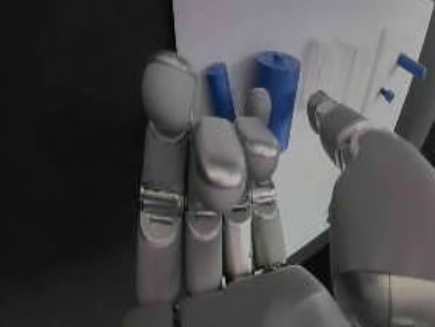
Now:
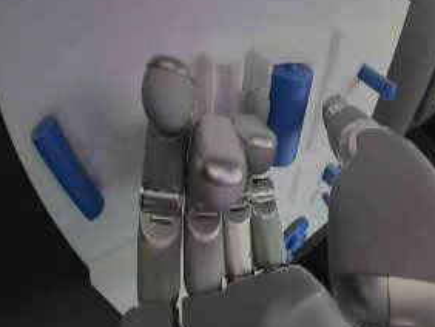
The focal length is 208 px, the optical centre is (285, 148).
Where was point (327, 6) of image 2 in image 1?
[378, 11]
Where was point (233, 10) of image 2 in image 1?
[327, 12]
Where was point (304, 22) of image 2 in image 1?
[364, 22]
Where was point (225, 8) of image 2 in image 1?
[323, 11]
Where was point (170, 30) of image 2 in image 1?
[294, 21]
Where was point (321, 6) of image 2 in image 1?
[374, 11]
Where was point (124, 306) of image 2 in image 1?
hidden
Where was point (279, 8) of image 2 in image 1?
[351, 12]
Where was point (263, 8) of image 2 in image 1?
[342, 12]
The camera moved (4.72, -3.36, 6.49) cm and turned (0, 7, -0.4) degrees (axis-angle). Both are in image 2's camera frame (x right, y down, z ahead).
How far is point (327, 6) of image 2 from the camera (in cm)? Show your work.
In image 1: (378, 11)
Lens distortion: too large to triangulate
Depth ≈ 15.0 cm
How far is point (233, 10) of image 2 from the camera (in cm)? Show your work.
In image 1: (327, 12)
Lens distortion: too large to triangulate
Depth ≈ 10.7 cm
